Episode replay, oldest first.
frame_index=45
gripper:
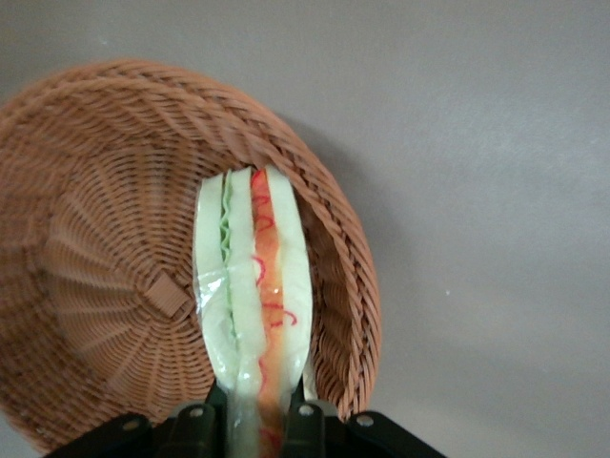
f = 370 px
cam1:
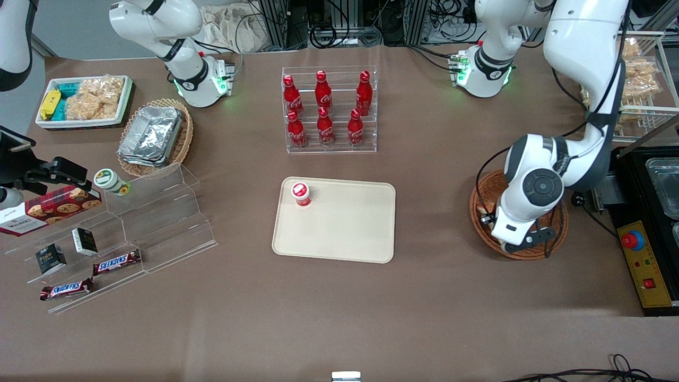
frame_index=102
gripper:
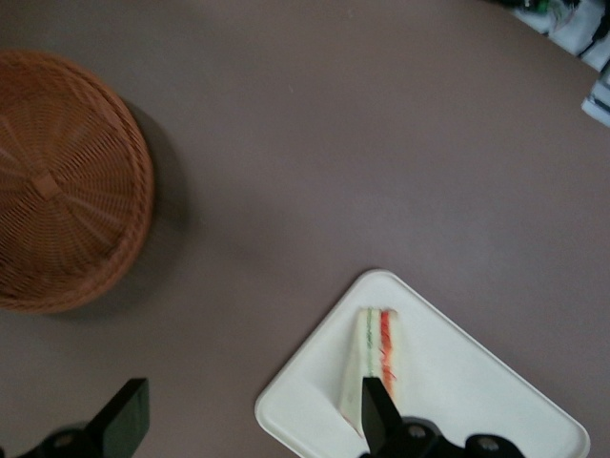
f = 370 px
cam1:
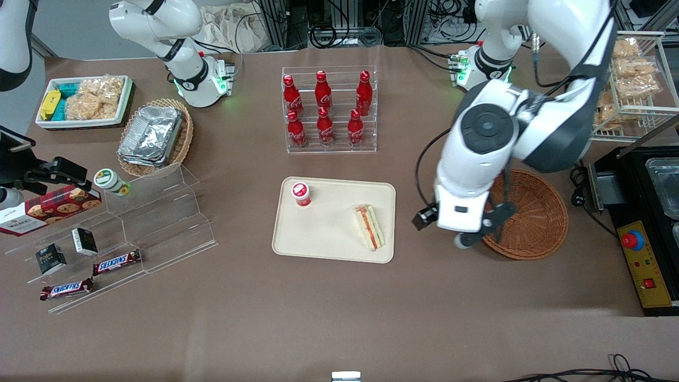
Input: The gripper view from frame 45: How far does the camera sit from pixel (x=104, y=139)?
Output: I'd say 240 mm.
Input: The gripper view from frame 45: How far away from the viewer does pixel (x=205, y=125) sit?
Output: Approximately 211 mm.
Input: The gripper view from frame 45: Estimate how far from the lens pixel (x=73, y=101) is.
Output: Maybe 218 mm.
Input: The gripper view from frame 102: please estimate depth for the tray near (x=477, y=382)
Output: About 469 mm.
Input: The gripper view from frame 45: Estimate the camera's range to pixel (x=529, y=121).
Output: Approximately 210 mm.
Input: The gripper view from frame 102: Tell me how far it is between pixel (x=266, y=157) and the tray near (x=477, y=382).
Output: ~390 mm
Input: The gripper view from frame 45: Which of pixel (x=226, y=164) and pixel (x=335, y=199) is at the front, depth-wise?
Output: Pixel (x=335, y=199) is the nearer one.
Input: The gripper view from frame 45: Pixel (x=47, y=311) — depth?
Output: Estimated at 282 mm.
